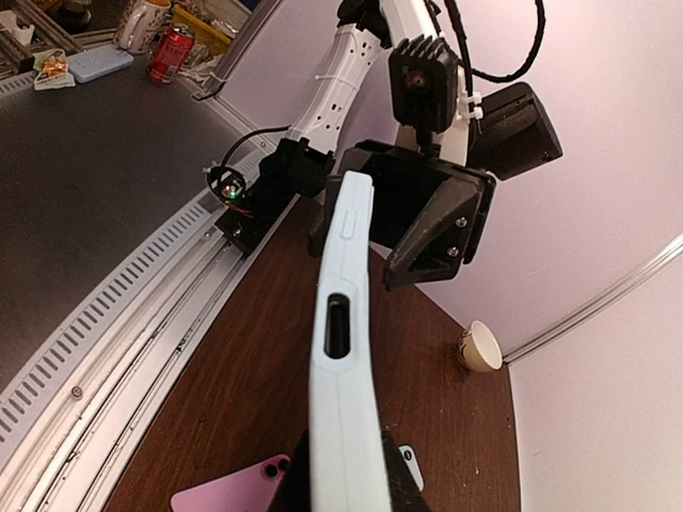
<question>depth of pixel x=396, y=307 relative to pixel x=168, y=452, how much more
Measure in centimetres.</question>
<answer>Something like 40.9 centimeters.</answer>
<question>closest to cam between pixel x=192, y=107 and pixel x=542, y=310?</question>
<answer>Pixel x=192, y=107 is in front.</answer>
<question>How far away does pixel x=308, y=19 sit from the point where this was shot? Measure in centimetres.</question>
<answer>Estimated at 58.1 centimeters.</answer>
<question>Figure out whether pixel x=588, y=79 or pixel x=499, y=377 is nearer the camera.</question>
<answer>Pretty sure it's pixel x=588, y=79.</answer>
